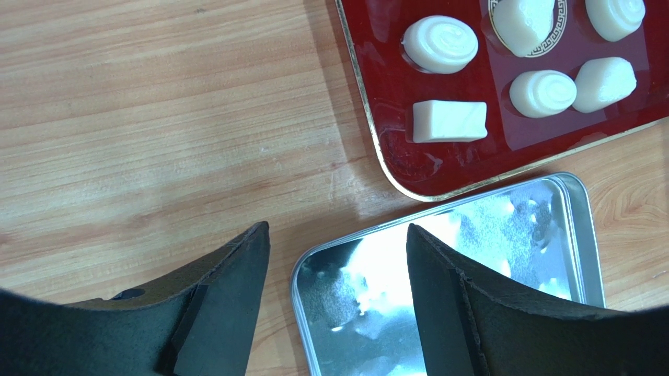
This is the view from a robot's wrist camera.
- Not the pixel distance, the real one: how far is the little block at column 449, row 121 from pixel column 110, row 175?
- I get 6.3 inches.
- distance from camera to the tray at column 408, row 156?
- Looks like 7.1 inches.
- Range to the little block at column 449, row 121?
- I'd estimate 6.7 inches.
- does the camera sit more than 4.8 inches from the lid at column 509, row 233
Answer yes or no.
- Yes
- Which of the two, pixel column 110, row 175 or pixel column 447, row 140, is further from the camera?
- Pixel column 447, row 140 is the more distant one.
